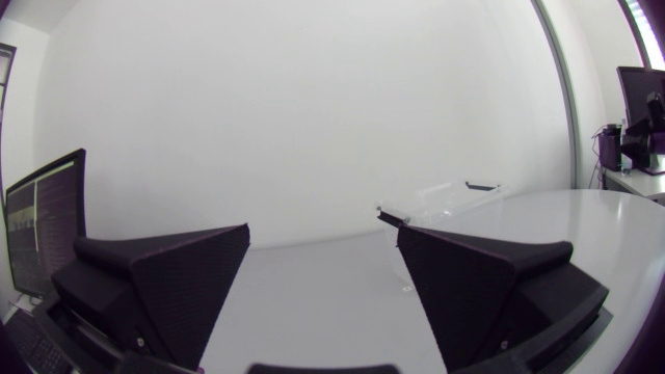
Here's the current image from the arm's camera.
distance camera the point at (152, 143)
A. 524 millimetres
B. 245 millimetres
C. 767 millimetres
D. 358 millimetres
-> C
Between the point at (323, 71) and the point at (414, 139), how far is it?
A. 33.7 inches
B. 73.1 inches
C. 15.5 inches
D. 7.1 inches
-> C
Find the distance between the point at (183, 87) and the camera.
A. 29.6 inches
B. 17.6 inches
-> A
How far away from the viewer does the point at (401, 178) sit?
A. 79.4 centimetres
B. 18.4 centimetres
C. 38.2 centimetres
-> A
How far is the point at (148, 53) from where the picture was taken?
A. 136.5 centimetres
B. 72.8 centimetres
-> B
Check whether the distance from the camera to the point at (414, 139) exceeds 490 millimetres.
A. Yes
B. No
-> A
